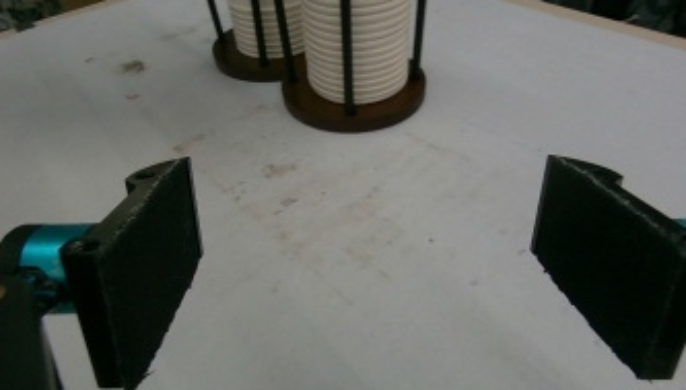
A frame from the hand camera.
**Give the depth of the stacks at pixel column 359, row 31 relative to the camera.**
The stacks at pixel column 359, row 31 sits about 276 millimetres away.

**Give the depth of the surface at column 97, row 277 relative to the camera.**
The surface at column 97, row 277 sits about 67 millimetres away.

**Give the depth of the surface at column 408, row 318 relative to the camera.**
The surface at column 408, row 318 sits about 199 millimetres away.

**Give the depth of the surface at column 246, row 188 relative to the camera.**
The surface at column 246, row 188 sits about 268 millimetres away.

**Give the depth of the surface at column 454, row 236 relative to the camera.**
The surface at column 454, row 236 sits about 233 millimetres away.

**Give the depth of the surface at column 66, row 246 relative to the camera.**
The surface at column 66, row 246 sits about 70 millimetres away.

